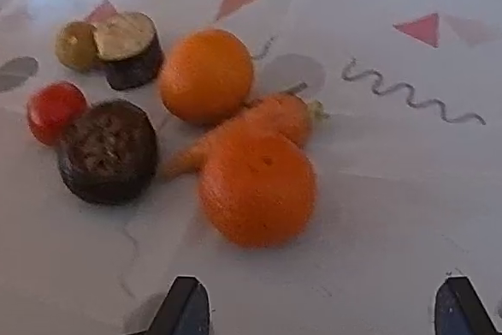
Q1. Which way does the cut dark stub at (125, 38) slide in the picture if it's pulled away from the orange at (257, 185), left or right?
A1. left

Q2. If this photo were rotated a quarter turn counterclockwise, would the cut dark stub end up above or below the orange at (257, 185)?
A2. below

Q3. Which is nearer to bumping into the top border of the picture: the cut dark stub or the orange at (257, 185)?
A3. the cut dark stub

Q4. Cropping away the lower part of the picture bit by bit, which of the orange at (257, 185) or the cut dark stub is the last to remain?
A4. the cut dark stub

